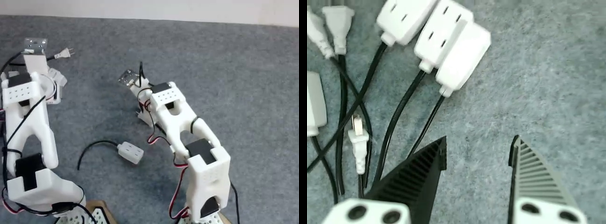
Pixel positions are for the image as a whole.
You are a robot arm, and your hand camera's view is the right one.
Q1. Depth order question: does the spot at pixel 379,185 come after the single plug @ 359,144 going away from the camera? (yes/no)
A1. No

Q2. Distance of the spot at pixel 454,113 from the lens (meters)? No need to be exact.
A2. 0.19 m

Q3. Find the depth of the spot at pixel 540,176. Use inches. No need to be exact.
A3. 4 in

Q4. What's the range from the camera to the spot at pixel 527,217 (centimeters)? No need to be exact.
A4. 7 cm

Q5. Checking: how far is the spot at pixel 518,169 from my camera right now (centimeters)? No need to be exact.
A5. 10 cm

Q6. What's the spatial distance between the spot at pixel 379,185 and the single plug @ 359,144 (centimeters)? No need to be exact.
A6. 10 cm

